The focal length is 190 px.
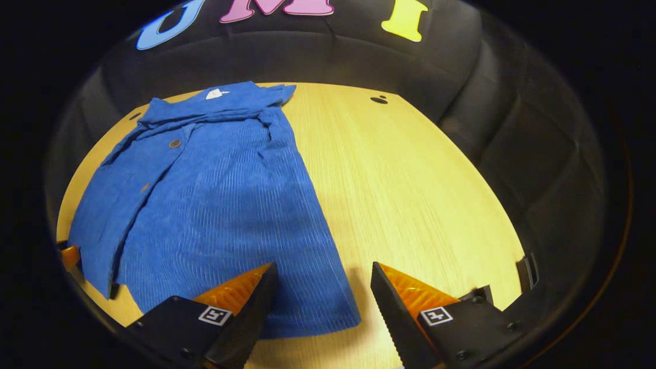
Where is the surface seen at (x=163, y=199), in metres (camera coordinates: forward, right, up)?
(0.155, -0.190, -0.015)

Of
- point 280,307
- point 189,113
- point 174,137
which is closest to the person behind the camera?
point 280,307

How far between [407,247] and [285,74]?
0.67 metres

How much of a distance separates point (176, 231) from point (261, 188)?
10.6cm

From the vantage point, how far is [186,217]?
148 millimetres

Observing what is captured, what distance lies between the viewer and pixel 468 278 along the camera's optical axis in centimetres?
14.3

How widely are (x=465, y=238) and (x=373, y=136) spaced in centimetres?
24.1

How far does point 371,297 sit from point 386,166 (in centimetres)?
19.5

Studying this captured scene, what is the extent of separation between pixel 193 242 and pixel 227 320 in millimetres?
108

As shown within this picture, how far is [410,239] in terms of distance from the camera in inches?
6.93

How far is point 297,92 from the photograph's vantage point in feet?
1.56

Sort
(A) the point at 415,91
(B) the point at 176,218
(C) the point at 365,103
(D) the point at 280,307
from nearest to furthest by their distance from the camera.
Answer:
(D) the point at 280,307
(B) the point at 176,218
(C) the point at 365,103
(A) the point at 415,91

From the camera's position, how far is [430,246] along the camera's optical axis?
0.17m

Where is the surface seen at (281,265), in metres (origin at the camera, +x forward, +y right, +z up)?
(0.137, -0.038, -0.074)

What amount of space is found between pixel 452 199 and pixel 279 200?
0.24m

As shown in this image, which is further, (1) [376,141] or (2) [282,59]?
(2) [282,59]

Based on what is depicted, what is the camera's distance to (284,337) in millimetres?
93

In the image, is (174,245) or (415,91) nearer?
(174,245)

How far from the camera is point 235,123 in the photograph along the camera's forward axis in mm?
297

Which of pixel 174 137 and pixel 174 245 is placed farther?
pixel 174 137

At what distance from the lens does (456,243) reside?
6.99 inches

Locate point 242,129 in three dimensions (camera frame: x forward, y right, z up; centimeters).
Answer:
(28.4, -14.2, 10.9)

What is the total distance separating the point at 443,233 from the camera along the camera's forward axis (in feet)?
0.61
